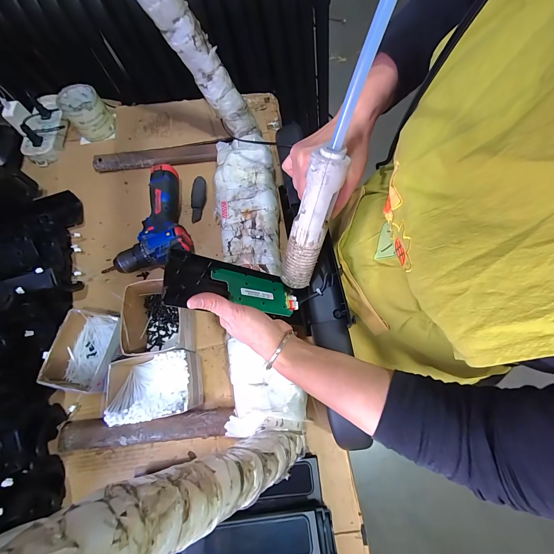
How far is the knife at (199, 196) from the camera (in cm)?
58.3
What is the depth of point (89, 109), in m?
0.597
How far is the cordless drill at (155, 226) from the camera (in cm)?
55.1
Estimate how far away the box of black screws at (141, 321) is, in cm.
46.9
